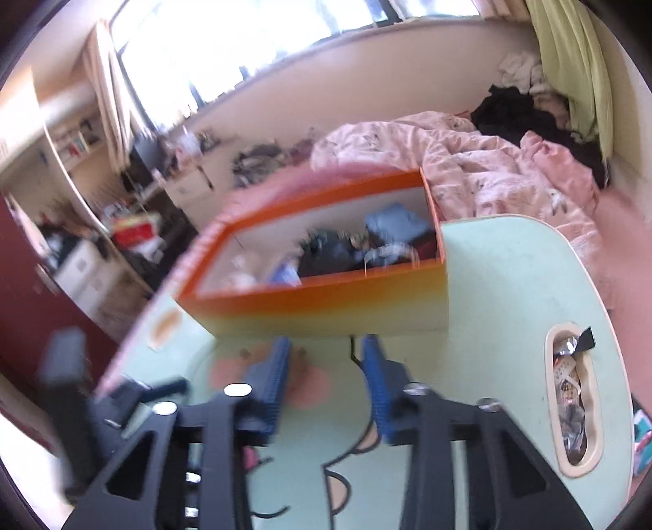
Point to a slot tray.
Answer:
[575, 403]

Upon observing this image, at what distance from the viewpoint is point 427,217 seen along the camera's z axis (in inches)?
8.97

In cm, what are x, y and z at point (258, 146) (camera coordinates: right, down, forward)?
(-39.7, -76.8, 129.5)

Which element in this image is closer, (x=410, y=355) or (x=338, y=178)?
(x=410, y=355)

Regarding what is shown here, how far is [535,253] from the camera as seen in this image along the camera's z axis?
169mm

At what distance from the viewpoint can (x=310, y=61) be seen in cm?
93.1

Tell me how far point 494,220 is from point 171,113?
2.16 meters

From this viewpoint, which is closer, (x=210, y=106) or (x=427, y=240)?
(x=427, y=240)

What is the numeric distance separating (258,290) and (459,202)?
1.367 ft

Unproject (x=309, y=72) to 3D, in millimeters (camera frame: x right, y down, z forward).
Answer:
(-86, -1064, 980)

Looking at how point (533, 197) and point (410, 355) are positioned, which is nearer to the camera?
point (410, 355)

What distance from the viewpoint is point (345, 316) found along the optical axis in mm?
170

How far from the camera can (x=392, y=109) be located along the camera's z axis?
102.7 centimetres

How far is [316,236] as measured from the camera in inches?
10.26

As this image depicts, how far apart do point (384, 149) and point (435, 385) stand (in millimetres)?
578

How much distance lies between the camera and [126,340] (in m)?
1.36

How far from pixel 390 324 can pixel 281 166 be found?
1.35 meters

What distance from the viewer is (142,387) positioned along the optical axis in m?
0.18
